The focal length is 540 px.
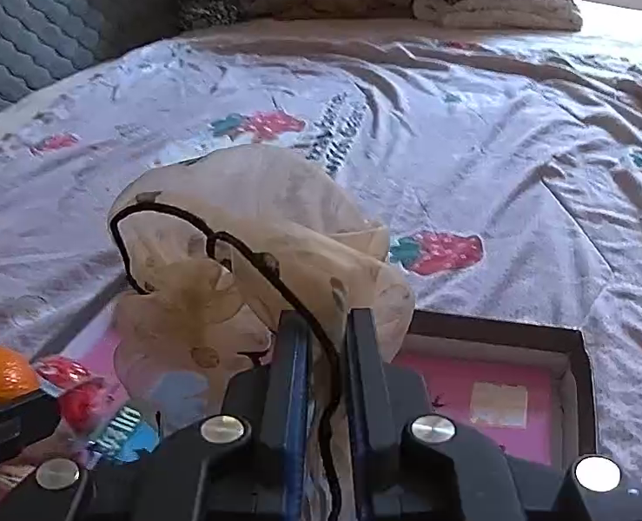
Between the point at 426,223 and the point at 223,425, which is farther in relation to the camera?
the point at 426,223

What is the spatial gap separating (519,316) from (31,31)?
0.966 metres

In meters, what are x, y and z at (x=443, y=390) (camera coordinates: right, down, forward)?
(0.068, 0.074, 0.289)

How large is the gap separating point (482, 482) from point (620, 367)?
0.885 ft

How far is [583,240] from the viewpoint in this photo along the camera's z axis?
38.9 centimetres

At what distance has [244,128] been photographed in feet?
1.955

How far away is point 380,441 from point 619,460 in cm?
22.4

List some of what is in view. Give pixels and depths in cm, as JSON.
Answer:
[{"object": "cream drawstring bag", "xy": [242, 272], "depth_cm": 12.7}]

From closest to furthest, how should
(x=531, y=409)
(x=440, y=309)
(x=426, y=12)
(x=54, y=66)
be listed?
(x=531, y=409) < (x=440, y=309) < (x=54, y=66) < (x=426, y=12)

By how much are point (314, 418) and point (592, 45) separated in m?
1.003

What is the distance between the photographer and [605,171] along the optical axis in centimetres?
46.6

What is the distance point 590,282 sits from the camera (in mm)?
351

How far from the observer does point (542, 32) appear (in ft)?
3.226

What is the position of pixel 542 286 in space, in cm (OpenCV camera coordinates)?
(15.6, 2.2, 35.5)

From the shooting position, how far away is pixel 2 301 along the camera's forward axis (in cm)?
36.3

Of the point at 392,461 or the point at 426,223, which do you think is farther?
the point at 426,223

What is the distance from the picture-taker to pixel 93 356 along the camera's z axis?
32.5 centimetres

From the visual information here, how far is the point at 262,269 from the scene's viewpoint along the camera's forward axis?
12.1 cm
